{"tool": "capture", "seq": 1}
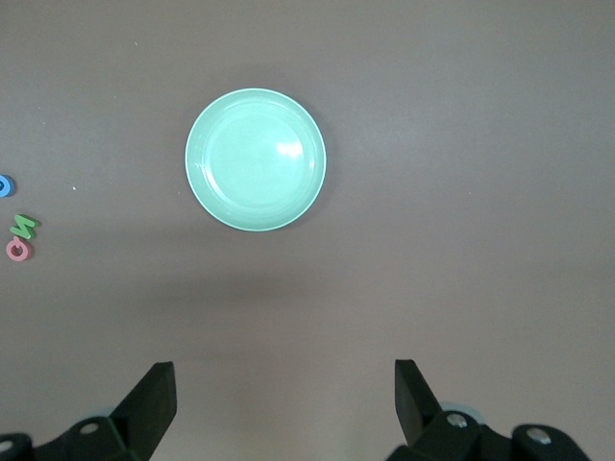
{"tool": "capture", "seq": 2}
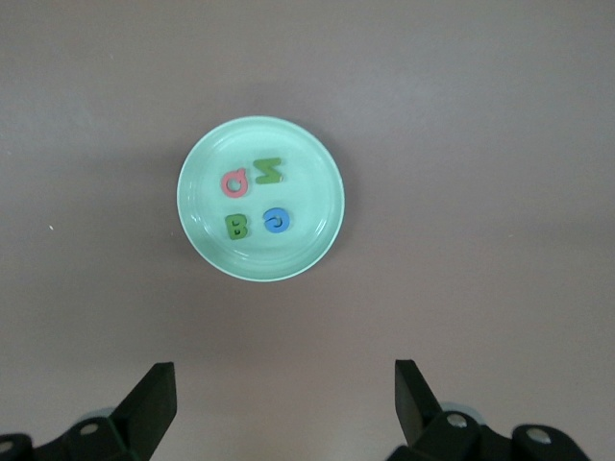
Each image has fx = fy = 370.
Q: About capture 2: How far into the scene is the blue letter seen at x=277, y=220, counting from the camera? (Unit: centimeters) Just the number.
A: 46.1
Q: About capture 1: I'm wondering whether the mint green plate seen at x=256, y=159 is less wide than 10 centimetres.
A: No.
